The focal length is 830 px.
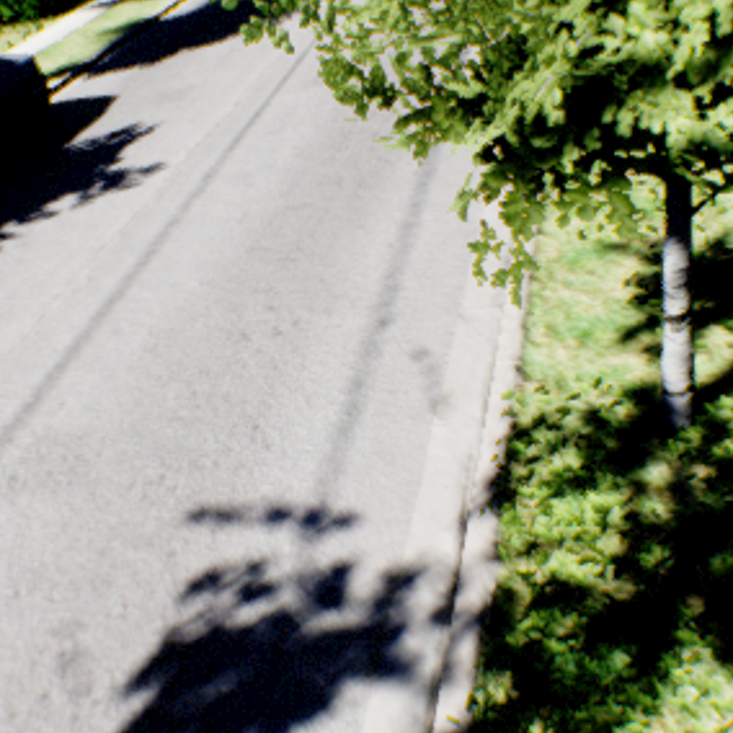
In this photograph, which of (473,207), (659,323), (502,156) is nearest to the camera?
(502,156)

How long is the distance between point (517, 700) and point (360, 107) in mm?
2816

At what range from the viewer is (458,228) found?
25.1ft

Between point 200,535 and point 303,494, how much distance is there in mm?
690

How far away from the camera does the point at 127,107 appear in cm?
1271

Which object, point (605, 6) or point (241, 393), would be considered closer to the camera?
point (605, 6)

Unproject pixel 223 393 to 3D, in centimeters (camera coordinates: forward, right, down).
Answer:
(627, -112, 18)

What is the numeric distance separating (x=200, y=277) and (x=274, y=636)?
4.13m

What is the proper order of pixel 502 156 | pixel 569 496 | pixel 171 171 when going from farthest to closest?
pixel 171 171
pixel 569 496
pixel 502 156

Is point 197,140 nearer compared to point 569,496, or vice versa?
point 569,496

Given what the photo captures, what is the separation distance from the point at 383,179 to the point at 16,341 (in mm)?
4091

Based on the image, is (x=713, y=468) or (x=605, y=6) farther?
(x=713, y=468)

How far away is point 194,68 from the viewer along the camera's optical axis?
13765 mm

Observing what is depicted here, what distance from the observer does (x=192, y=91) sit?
12692 mm

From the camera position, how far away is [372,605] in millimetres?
4584

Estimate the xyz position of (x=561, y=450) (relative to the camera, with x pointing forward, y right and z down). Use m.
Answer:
(5.08, 1.12, 0.47)

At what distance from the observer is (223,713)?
13.8 ft

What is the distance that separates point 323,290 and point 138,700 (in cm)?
381

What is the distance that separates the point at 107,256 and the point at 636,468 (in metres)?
5.85

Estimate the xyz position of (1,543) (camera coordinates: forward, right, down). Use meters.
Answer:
(5.39, -2.43, 1.15)

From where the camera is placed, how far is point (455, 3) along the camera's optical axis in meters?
2.81

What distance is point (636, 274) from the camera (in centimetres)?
636

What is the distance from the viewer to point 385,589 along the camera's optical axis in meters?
4.65
